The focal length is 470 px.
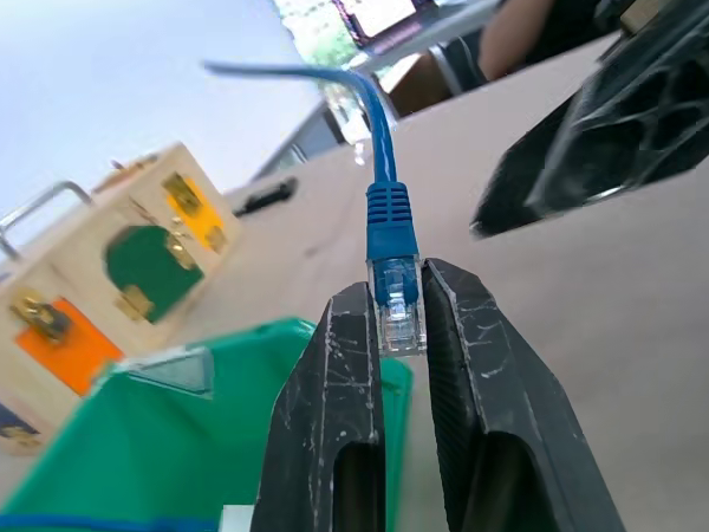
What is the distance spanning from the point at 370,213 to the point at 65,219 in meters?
0.434

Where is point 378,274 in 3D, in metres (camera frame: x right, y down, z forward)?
(0.005, 0.002, 0.099)

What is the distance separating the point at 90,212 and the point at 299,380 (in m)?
0.415

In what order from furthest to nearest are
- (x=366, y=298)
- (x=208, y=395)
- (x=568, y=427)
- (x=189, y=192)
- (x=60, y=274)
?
(x=189, y=192) → (x=60, y=274) → (x=208, y=395) → (x=366, y=298) → (x=568, y=427)

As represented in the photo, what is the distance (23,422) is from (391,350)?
15.38 inches

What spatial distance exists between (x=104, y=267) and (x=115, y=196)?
69mm

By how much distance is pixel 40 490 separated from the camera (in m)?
0.214

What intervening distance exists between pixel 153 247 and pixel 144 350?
0.095 m

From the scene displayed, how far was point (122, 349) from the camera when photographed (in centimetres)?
39.8

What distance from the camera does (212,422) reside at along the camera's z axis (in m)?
0.265

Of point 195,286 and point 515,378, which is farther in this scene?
point 195,286

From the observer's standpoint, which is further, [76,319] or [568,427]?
[76,319]

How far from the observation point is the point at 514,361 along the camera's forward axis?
0.213ft

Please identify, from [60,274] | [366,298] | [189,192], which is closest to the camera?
[366,298]

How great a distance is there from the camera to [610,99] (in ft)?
0.295

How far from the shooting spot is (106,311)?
15.46 inches

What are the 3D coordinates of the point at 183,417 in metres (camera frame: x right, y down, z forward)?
(-0.098, 0.087, 0.267)

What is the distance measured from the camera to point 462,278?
8.7cm

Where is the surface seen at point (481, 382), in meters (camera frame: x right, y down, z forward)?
(0.017, 0.015, 0.062)

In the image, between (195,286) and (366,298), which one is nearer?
(366,298)

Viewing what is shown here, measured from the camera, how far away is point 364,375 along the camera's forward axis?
0.065m

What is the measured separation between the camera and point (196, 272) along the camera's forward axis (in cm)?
46.7
